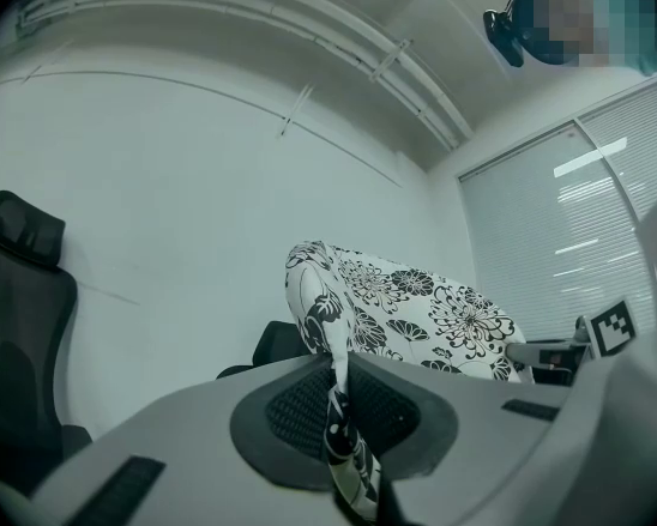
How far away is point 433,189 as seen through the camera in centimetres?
134.8

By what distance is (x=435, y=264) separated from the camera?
3.595 feet

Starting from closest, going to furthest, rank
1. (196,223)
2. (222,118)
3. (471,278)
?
(196,223), (222,118), (471,278)

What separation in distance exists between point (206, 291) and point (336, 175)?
0.777 m

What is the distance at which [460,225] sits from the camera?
1132 millimetres

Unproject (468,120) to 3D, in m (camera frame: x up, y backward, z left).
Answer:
(1.306, -1.133, -1.254)

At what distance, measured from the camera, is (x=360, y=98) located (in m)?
1.241

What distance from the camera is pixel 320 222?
2.459 feet

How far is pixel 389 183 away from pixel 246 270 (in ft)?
3.261

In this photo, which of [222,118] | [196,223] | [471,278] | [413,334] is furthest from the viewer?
[471,278]

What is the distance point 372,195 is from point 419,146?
45.71 inches

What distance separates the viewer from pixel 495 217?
3.181 feet

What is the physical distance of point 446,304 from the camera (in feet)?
0.894

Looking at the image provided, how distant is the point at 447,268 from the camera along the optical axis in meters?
1.152

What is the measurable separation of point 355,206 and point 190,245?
28.40 inches

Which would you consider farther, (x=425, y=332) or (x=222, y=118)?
(x=222, y=118)

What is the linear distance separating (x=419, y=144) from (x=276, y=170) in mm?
1578

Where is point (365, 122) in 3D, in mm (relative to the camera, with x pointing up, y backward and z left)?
(1114, -1212, -282)

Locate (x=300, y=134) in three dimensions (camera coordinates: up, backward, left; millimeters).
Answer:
(687, -850, 154)

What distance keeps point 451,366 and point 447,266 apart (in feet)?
3.952

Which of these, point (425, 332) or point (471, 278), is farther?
point (471, 278)

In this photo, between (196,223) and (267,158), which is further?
(267,158)

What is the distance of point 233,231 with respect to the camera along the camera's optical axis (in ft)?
1.892
